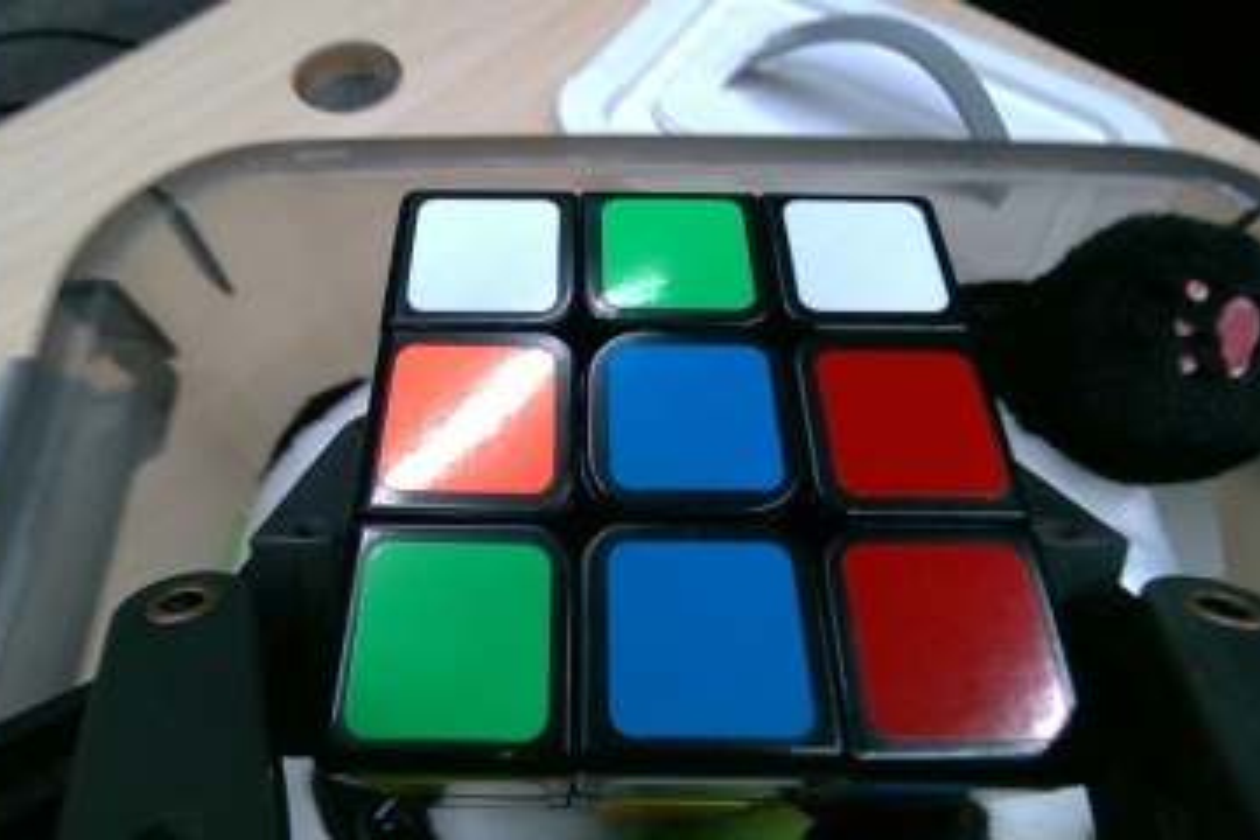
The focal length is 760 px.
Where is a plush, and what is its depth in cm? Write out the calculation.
Position in the image: (1139, 344)
Edges: (1099, 233), (1202, 479)
Size in the image = sqrt((1202 - 1099)^2 + (479 - 233)^2) = 267 px
Real size: about 4.8 cm
Distance = focal length * real size / size in the image = 760 * 4.8 / 267 = 13.7 cm
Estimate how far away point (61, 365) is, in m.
0.123
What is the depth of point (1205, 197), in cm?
14.9
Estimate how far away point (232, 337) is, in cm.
16.1
